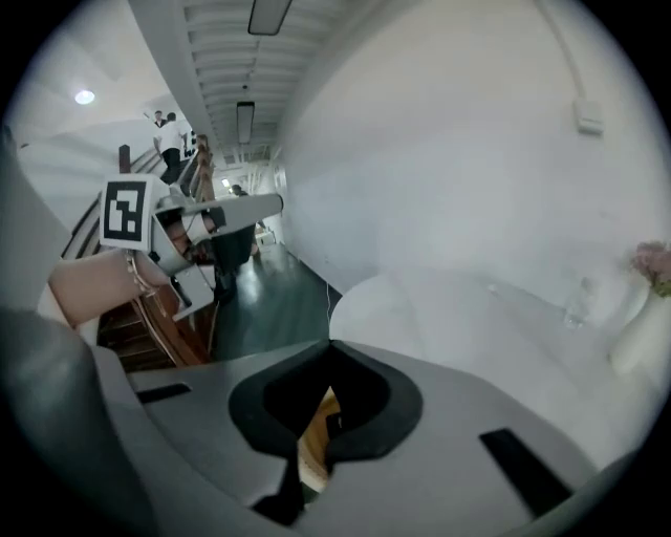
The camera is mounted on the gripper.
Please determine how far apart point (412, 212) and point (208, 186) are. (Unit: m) 2.72
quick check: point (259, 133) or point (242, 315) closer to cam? point (242, 315)
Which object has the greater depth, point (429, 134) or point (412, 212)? point (412, 212)
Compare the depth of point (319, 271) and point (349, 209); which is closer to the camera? point (349, 209)
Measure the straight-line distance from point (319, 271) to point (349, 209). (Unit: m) 1.19
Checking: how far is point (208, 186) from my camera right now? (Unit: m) 1.88
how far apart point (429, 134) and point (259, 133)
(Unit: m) 3.20
